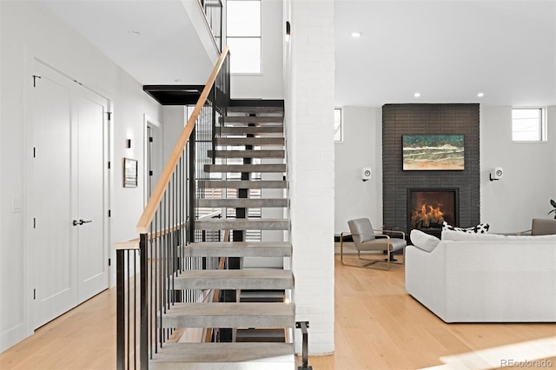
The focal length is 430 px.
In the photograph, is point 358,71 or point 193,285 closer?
point 193,285

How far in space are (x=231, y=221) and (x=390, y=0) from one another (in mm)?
2843

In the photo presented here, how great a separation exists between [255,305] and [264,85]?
226 inches

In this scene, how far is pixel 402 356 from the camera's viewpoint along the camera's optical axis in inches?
137

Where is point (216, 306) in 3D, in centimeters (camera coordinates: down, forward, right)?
(94, 336, -48)

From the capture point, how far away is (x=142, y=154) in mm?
7141

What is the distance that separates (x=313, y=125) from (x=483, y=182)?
24.5ft

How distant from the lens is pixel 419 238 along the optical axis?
522 centimetres

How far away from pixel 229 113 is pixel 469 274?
4.20m

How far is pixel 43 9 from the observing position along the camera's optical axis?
423cm

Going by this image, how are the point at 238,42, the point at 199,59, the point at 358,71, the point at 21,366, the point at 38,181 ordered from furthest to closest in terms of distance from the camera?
the point at 238,42 > the point at 358,71 > the point at 199,59 > the point at 38,181 > the point at 21,366

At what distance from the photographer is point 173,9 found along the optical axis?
434 cm

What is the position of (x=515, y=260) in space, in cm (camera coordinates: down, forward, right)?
(77, 437, 240)

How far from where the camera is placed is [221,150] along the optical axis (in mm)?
5402

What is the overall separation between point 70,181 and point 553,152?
989 cm

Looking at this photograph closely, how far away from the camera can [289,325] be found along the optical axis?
3166 millimetres

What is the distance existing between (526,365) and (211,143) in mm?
3857

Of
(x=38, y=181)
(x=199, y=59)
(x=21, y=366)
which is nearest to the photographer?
(x=21, y=366)

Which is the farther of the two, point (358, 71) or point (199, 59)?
point (358, 71)

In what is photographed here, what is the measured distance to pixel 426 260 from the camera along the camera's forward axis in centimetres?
488

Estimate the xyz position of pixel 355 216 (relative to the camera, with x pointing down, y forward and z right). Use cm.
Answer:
(70, 952, 171)

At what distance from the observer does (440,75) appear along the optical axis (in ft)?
24.0

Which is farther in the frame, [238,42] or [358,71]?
[238,42]
